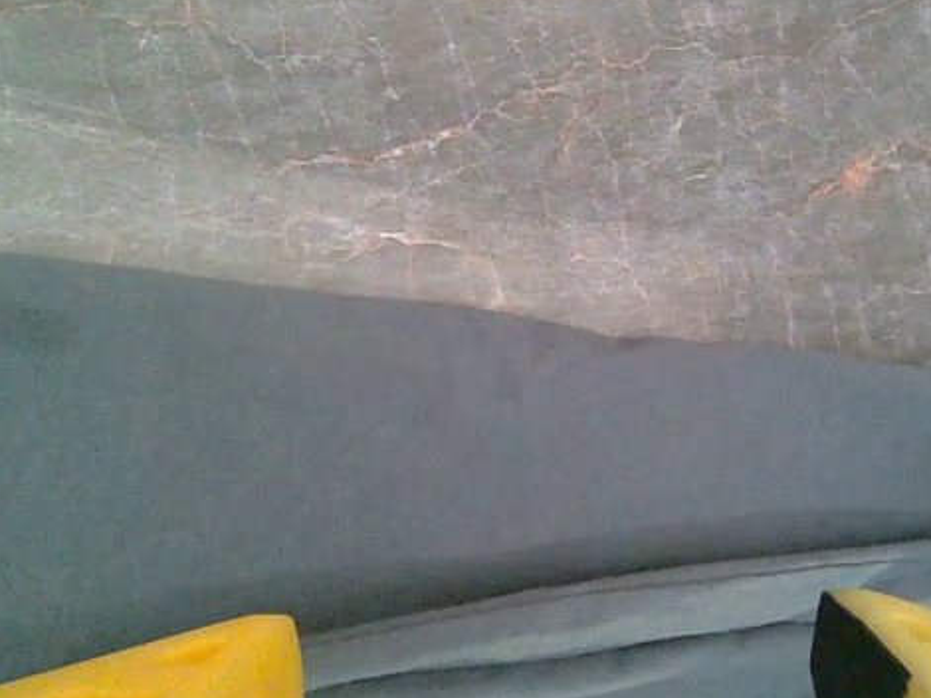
What's the lateral misalignment of the slate-grey cloth at column 551, row 548 relative to the jaws?
Answer: 0.001m left.
tcp to the slate-grey cloth at column 551, row 548 along the approach axis, how far
1: 0.082m 2: 0.186m 3: 0.124m
Answer: 3: 0.124m
